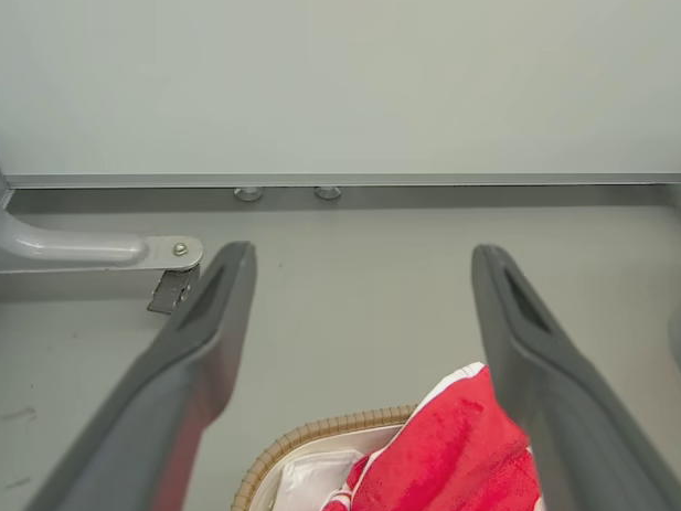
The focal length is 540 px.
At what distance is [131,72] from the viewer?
0.553m

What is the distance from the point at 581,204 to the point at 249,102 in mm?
539

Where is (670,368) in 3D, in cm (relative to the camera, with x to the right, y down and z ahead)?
(39.3, 13.4, 62.9)

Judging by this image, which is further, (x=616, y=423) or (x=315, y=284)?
(x=315, y=284)

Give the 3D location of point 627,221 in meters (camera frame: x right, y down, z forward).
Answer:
(0.441, -0.053, 0.807)

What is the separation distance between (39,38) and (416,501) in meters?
0.533

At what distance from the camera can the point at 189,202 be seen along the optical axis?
0.749m

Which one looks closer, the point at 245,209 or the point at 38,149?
the point at 38,149

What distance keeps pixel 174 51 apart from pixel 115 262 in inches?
8.95

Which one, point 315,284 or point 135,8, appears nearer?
point 135,8

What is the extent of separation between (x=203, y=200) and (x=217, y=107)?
189 millimetres

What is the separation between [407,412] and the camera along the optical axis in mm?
393

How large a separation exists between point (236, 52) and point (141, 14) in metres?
0.097

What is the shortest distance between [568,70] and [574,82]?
2.0 cm

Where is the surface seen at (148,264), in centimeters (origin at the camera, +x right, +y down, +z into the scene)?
(-20.1, 0.8, 57.0)

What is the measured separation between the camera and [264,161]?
66.0 centimetres

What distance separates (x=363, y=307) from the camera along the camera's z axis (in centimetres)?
65.2

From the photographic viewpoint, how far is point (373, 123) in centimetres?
64.1

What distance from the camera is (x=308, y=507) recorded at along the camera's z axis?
1.249 feet

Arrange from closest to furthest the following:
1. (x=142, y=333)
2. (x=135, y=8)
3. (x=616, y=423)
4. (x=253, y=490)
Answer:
(x=616, y=423)
(x=253, y=490)
(x=135, y=8)
(x=142, y=333)

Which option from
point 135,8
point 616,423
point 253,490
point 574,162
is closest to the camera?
point 616,423

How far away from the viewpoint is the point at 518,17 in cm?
56.4

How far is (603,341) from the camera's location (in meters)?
0.647
